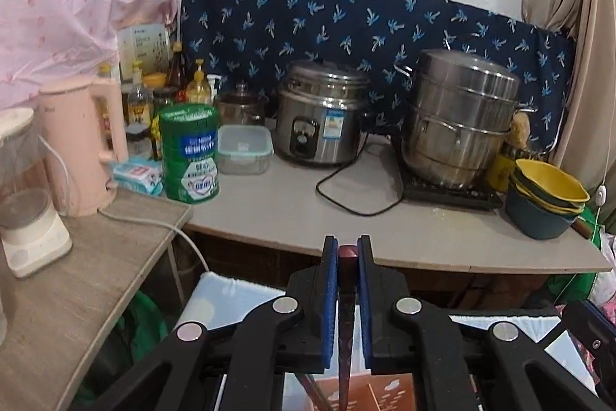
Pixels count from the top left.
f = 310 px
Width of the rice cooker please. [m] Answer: 0.219m
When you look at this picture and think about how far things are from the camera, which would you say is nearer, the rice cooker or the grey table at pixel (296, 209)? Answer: the grey table
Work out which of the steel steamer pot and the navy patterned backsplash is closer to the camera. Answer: the steel steamer pot
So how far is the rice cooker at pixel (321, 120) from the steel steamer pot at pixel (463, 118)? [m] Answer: 0.344m
